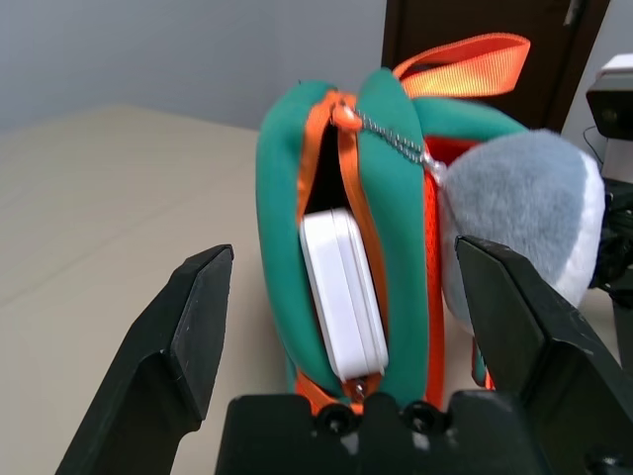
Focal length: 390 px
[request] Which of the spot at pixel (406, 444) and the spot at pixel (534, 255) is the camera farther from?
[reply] The spot at pixel (534, 255).
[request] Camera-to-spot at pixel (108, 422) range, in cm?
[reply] About 6.5cm.
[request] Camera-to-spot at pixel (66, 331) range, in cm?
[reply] About 37.0cm.
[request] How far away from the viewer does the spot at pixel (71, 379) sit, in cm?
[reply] About 32.7cm.
